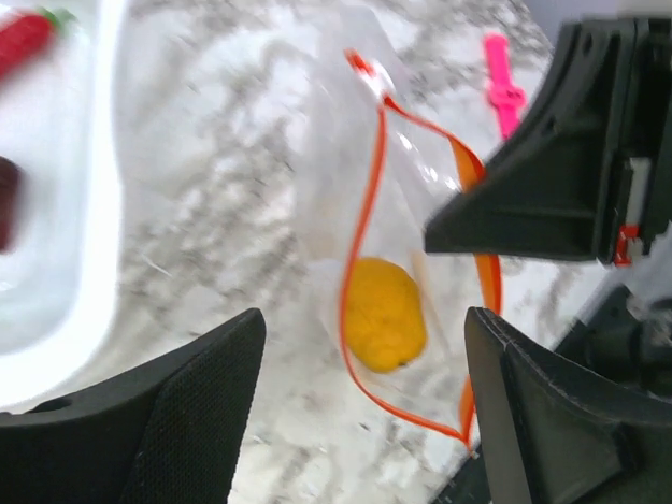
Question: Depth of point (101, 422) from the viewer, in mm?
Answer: 66 millimetres.

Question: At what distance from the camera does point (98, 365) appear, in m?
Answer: 0.344 metres.

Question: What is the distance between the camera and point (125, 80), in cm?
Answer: 39.7 centimetres.

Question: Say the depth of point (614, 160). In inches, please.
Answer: 7.1 inches.

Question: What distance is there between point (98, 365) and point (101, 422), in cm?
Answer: 31.4 centimetres.

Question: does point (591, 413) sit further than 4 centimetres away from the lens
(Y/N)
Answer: Y.

